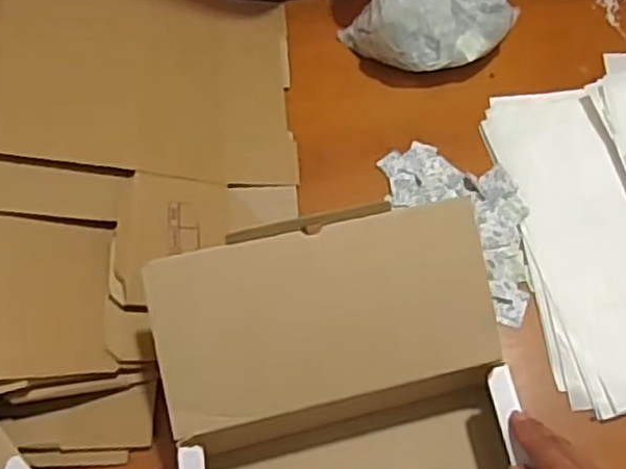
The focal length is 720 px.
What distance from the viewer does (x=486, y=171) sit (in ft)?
2.627

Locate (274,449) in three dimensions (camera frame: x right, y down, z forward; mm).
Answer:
(-30, 178, 637)

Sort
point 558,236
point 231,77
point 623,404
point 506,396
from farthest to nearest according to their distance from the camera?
point 231,77, point 558,236, point 623,404, point 506,396

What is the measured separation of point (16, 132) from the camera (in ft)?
2.390

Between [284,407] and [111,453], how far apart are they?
0.180 m

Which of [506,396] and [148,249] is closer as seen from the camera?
[506,396]

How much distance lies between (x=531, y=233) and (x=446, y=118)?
0.176 metres

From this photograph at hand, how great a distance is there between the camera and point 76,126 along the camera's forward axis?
75.7 cm

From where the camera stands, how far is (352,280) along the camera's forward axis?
0.643m

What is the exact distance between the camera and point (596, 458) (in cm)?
68.5

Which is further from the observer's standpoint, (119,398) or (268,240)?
(119,398)

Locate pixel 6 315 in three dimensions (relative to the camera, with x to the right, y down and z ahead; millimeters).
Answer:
(-266, 68, 682)

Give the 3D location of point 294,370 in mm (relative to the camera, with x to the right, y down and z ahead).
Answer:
(-14, 114, 639)

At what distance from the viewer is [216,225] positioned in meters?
0.762

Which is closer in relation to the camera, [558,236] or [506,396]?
[506,396]

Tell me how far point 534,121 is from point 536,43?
0.118m

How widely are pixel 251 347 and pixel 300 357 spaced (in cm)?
4.3

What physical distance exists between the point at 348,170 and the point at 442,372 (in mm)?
278

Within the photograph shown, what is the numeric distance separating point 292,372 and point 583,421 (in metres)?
0.290

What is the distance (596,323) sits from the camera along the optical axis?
715 millimetres

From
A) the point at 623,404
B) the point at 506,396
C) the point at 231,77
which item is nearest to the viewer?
the point at 506,396

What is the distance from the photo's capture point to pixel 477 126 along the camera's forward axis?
83.1 centimetres

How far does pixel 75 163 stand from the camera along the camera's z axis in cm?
73.6
